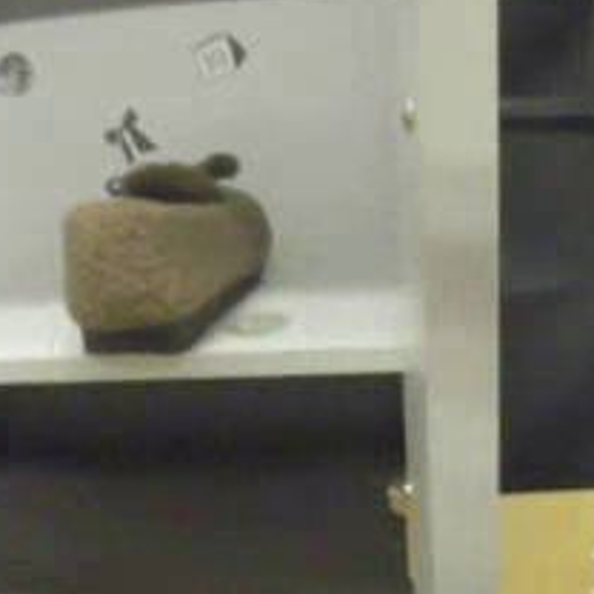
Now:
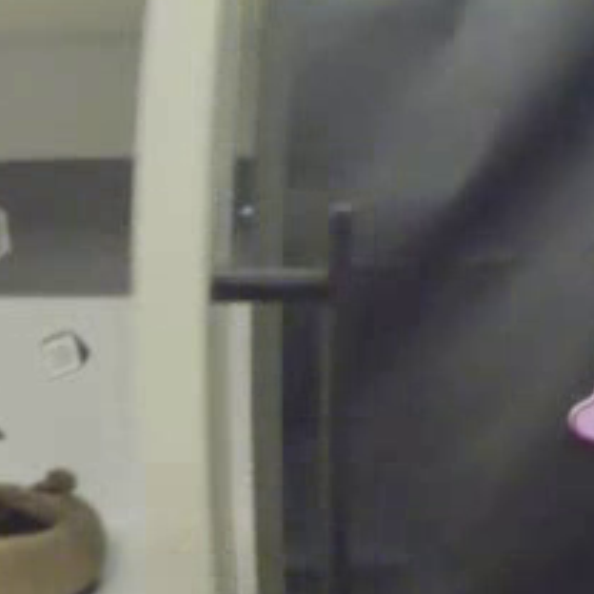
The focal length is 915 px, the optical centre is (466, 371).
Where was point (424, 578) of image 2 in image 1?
[591, 312]
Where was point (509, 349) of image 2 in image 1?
out of view
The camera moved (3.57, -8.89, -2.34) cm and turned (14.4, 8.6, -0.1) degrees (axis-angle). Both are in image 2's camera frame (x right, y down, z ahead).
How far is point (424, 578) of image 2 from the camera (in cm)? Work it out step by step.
Same point in image 1: (591, 312)
Lens distortion: too large to triangulate
Depth by eye ≈ 100.9 cm
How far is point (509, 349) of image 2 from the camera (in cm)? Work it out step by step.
Same point in image 1: out of view, so can't triangulate
Depth by eye ≈ 101.1 cm
